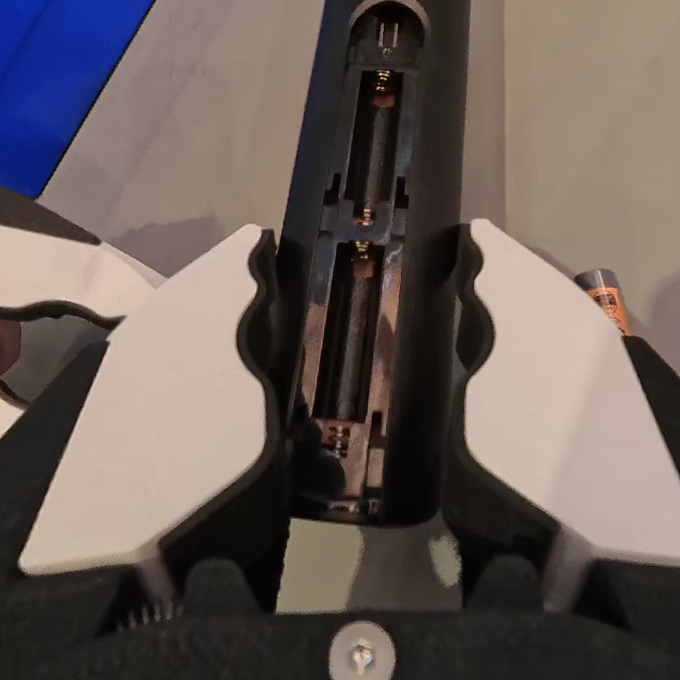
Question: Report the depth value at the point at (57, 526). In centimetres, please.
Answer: I'd say 7.1 cm.

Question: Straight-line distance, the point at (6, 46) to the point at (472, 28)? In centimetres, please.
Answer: Looks like 24.9 cm.

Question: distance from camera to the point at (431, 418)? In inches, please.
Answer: 4.9 in from the camera.

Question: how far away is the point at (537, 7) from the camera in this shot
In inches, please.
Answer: Estimated at 7.1 in.

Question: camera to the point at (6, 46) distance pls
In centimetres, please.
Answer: Maybe 29.4 cm.

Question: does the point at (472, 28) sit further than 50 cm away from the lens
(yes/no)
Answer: No.

